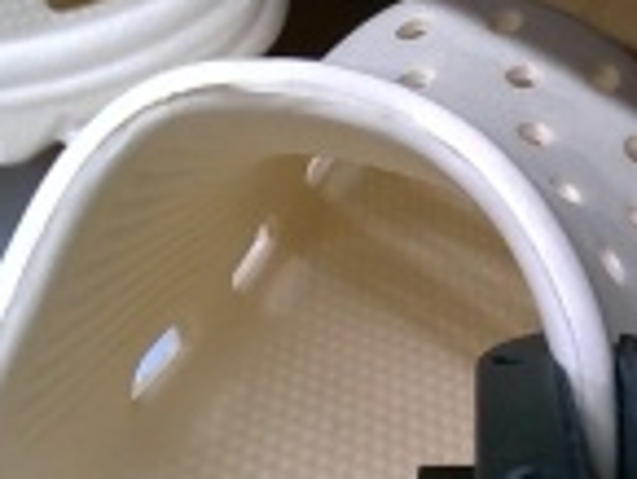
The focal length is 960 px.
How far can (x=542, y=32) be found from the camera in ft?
0.629

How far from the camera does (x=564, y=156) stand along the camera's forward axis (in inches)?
6.70

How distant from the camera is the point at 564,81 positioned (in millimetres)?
183

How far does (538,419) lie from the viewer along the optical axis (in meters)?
0.085

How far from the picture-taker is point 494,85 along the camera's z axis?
180 millimetres

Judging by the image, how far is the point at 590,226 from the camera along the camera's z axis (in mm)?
159

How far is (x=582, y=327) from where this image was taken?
0.327 feet

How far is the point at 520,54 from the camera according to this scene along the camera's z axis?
0.186 meters

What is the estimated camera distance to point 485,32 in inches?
7.49
